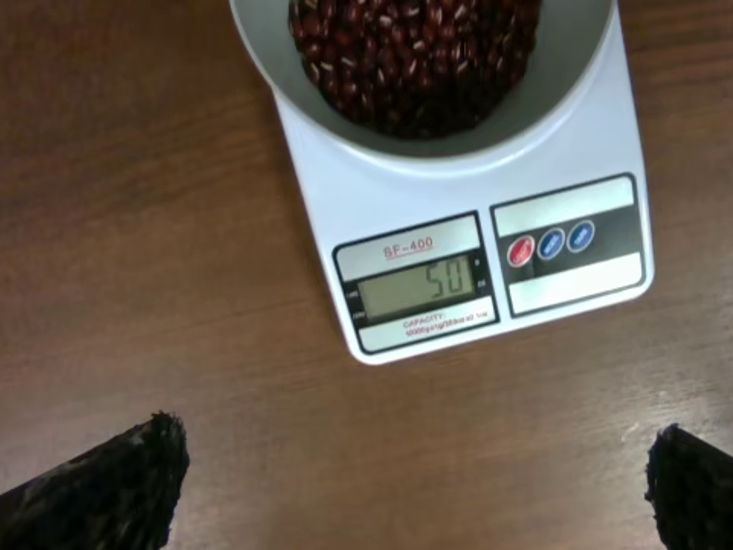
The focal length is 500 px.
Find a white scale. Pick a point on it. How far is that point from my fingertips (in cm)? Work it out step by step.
Where the fingertips would meet: pixel (421, 451), depth ≈ 9.5 cm
White scale: pixel (468, 257), depth ≈ 22.9 cm
Ahead = object depth - fingertip depth = 22.9 - 9.5 = 13.4 cm
Right of the fingertips ≈ 2.0 cm
Down from the fingertips ≈ -4.2 cm
Total distance = sqrt(ahead^2 + right^2 + down^2) = sqrt(13.4^2 + 2.0^2 + (-4.2)^2) = 14.2 cm
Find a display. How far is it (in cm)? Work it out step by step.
Location: (437, 281)
Opposite edges: (364, 301), (471, 273)
Size in the image = sqrt((471 - 364)^2 + (301 - 273)^2) = 111 px
True size ≈ 5.2 cm
Depth = focal length * true size / size in the image = 500 * 5.2 / 111 = 23.4 cm
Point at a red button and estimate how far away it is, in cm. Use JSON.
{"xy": [523, 246], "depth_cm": 23.0}
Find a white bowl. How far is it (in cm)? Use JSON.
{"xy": [536, 106], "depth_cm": 16.8}
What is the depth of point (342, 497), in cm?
26.6
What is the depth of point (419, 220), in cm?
22.3
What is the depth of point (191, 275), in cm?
24.3
